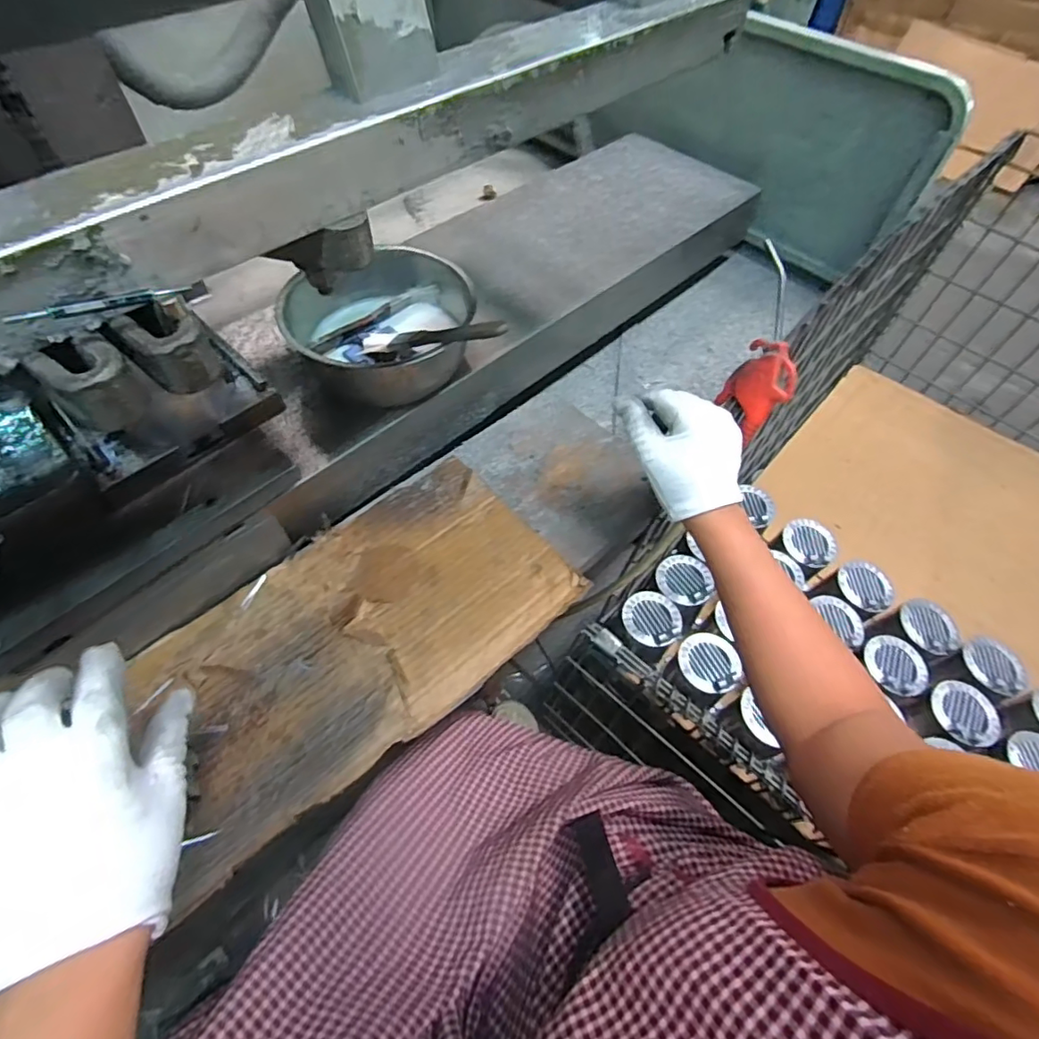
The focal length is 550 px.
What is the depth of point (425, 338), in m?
0.515
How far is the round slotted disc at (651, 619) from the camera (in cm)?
83.1
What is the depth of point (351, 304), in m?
0.533
